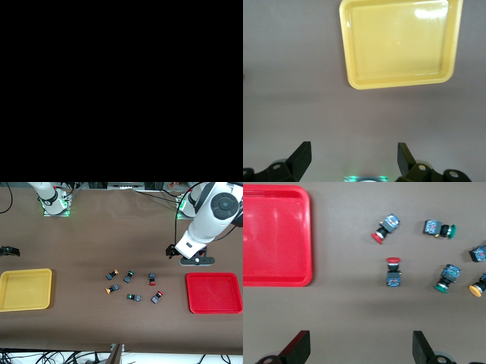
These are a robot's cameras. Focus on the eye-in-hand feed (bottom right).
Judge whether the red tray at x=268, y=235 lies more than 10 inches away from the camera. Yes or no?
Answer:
yes
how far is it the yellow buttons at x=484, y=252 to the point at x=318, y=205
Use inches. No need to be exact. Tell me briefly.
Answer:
The distance is about 18 inches.
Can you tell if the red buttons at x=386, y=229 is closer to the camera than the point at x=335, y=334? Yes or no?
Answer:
yes
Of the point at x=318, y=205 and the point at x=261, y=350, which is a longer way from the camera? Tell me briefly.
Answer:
The point at x=261, y=350, by depth.
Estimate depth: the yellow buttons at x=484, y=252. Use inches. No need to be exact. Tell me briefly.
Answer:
Its depth is about 18 inches.
